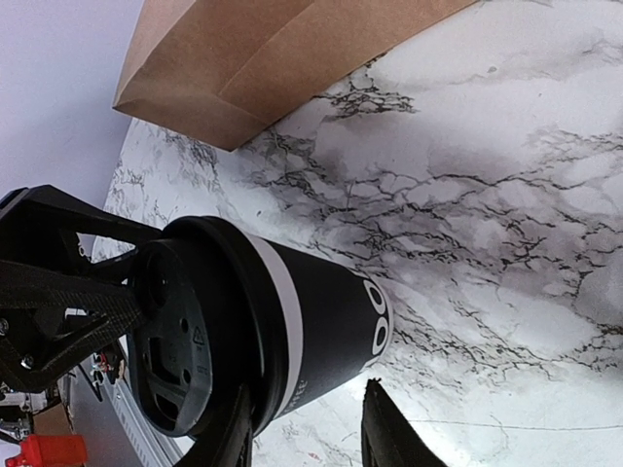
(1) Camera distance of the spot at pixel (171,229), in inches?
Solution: 4.9 inches
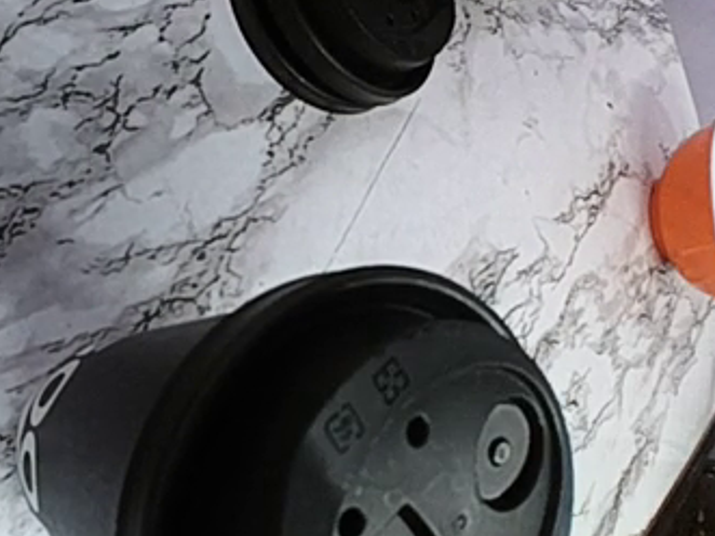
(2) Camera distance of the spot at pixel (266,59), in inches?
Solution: 9.4 inches
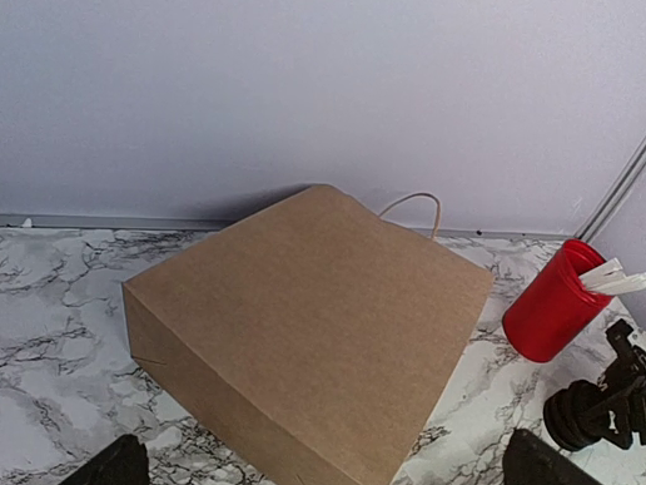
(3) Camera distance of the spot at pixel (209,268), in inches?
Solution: 14.6 inches
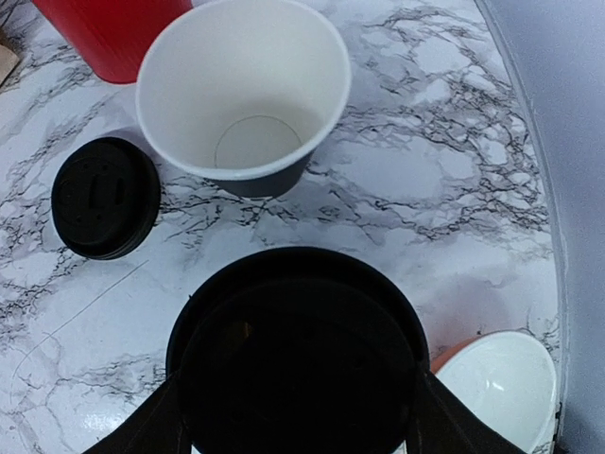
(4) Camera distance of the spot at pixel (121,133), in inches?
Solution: 8.8 inches
